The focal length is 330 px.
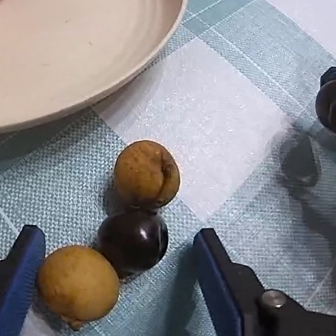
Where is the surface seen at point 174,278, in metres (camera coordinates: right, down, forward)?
(0.004, 0.046, 0.132)

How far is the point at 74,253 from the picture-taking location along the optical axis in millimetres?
107

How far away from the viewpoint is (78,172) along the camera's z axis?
0.141 m

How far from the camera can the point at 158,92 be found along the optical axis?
16.3 centimetres

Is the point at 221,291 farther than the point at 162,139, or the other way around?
the point at 162,139

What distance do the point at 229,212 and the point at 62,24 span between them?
135 mm

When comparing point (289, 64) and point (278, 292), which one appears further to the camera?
point (289, 64)

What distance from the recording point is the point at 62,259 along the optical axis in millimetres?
104

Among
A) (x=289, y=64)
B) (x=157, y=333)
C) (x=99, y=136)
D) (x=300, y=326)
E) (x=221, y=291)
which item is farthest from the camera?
(x=289, y=64)

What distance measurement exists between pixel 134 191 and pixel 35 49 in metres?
0.097

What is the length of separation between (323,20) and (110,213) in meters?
0.213

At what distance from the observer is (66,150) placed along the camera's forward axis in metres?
0.144

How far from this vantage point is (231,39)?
7.39 inches

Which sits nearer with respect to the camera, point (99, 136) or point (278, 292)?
point (278, 292)

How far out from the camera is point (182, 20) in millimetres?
187

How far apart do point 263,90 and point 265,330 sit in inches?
5.34

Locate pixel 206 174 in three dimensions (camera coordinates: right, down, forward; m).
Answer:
(0.018, 0.003, 0.152)

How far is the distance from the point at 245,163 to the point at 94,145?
0.073 metres

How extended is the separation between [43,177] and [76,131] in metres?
0.027

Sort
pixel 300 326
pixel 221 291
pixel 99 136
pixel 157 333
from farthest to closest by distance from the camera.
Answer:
pixel 99 136 > pixel 157 333 > pixel 221 291 > pixel 300 326

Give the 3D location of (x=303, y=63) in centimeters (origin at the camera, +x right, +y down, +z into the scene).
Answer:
(8.9, -6.5, 19.2)

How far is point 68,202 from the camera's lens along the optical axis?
0.135 metres

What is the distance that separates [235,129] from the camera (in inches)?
6.44
